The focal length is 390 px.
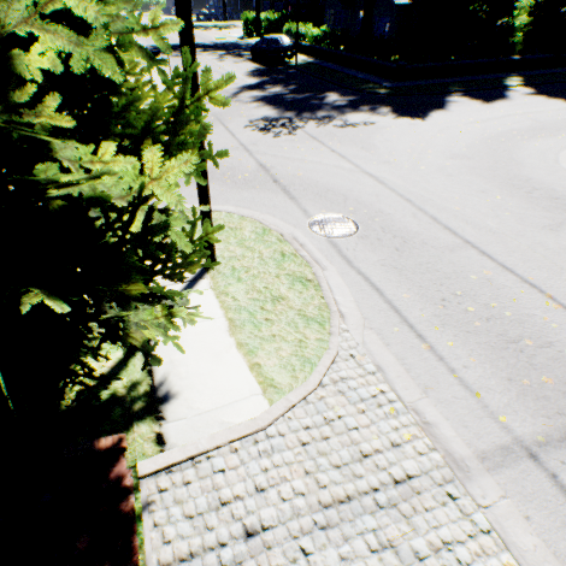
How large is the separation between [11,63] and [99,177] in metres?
1.04

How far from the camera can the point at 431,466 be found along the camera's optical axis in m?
4.38

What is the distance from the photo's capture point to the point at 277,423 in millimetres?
4717

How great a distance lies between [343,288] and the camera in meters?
7.06

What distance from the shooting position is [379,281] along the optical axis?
7271 mm

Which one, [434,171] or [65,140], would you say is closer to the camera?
[65,140]

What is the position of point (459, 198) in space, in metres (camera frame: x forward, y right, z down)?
(10.30, 4.47, -2.16)

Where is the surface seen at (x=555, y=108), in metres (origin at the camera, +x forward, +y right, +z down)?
(17.96, 11.80, -7.55)

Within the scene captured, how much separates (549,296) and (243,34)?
51246 mm

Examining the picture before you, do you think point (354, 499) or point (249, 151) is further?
point (249, 151)

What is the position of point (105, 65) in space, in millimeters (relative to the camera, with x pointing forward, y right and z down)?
(2548, -1193, -1450)

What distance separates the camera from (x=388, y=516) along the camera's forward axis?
3.92m

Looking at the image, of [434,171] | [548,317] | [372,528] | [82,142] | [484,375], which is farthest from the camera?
[434,171]

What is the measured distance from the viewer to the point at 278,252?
25.8 ft

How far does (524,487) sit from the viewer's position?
4.24 metres

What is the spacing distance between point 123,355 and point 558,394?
236 inches

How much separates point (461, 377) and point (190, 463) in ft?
12.4

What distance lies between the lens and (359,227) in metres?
8.98

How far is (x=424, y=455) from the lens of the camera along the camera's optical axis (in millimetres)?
4477

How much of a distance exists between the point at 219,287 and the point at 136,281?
411 cm

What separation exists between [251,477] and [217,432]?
667 mm

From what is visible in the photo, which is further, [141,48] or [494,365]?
[494,365]

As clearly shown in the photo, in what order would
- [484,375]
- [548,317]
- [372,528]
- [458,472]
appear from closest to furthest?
1. [372,528]
2. [458,472]
3. [484,375]
4. [548,317]
